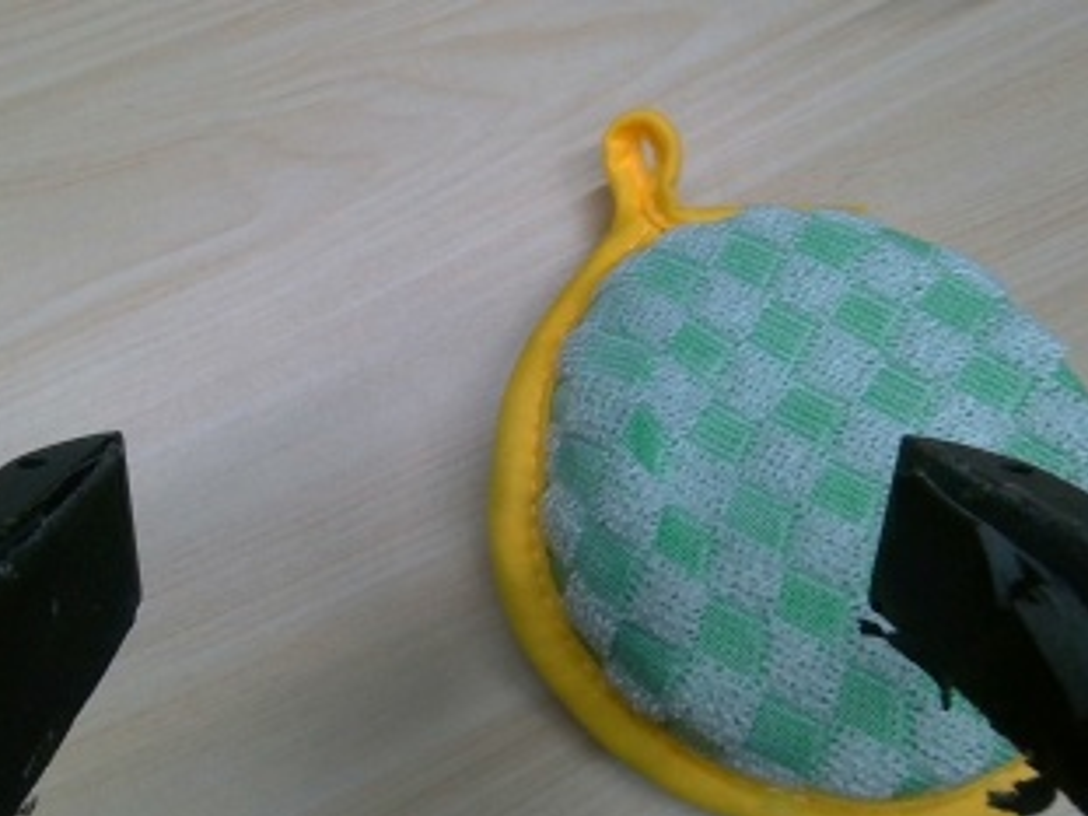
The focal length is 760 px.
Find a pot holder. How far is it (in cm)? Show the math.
Position in the image: (764, 337)
Opposite edges: (679, 793), (909, 240)
Span in pixels = √((909 - 679)² + (793 - 240)²) = 599 px
Real span ≈ 11.3 cm
Distance = focal length · real span / span in pixels = 760 · 11.3 / 599 = 14.3 cm
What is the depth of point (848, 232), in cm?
14.9
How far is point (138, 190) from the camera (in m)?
0.185
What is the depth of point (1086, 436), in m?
0.134
